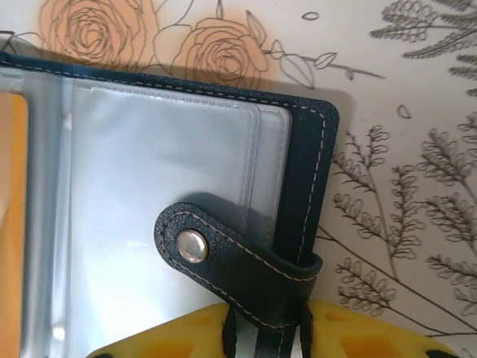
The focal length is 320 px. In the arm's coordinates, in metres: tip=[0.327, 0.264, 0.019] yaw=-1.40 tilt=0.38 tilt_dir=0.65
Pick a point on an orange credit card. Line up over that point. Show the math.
Orange credit card: pixel (13, 105)
Going straight down, the gripper lands at: (266, 316)
Offset right in the picture ≈ -0.071 m
Offset up in the picture ≈ 0.062 m
Picture right, in the arm's axes = (cos(yaw), sin(yaw)) = (cos(-1.40), sin(-1.40)) = (0.170, -0.985)
Picture up, in the arm's axes = (-sin(yaw), cos(yaw)) = (0.985, 0.170)
Move = offset right × picture right + offset up × picture up = -0.071 × (0.170, -0.985) + 0.062 × (0.985, 0.170) = (0.049, 0.080) m
New position = tip + move = (0.327, 0.264) + (0.049, 0.080) = (0.376, 0.344) m
Distance to move = √(0.049² + 0.080²) = 0.094 m
Lined up to begin with (within 0.02 m)? 0.094 ≥ 0.02, so no
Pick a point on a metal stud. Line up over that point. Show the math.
Metal stud: pixel (192, 245)
Going straight down, the gripper lands at: (266, 316)
Offset right in the picture ≈ -0.018 m
Offset up in the picture ≈ 0.023 m
Picture right, in the arm's axes = (cos(yaw), sin(yaw)) = (cos(-1.40), sin(-1.40)) = (0.170, -0.985)
Picture up, in the arm's axes = (-sin(yaw), cos(yaw)) = (0.985, 0.170)
Move = offset right × picture right + offset up × picture up = -0.018 × (0.170, -0.985) + 0.023 × (0.985, 0.170) = (0.020, 0.022) m
New position = tip + move = (0.327, 0.264) + (0.020, 0.022) = (0.347, 0.286) m
Distance to move = √(0.020² + 0.022²) = 0.030 m
Lined up to begin with (within 0.02 m)? 0.030 ≥ 0.02, so no
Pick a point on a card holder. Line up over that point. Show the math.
Card holder: pixel (125, 146)
Going straight down, the gripper lands at: (266, 316)
Offset right in the picture ≈ -0.040 m
Offset up in the picture ≈ 0.051 m
Picture right, in the arm's axes = (cos(yaw), sin(yaw)) = (cos(-1.40), sin(-1.40)) = (0.170, -0.985)
Picture up, in the arm's axes = (-sin(yaw), cos(yaw)) = (0.985, 0.170)
Move = offset right × picture right + offset up × picture up = -0.040 × (0.170, -0.985) + 0.051 × (0.985, 0.170) = (0.043, 0.048) m
New position = tip + move = (0.327, 0.264) + (0.043, 0.048) = (0.370, 0.312) m
Distance to move = √(0.043² + 0.048²) = 0.064 m
Lined up to begin with (within 0.02 m)? 0.064 ≥ 0.02, so no
